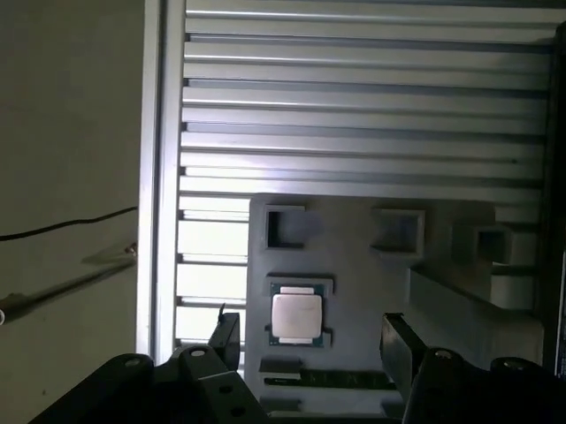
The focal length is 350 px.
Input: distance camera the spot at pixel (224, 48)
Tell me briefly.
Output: 12.3 inches from the camera.
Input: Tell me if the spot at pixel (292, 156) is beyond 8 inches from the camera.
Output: Yes
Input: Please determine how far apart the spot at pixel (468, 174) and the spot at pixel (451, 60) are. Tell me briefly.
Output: approx 4.0 inches
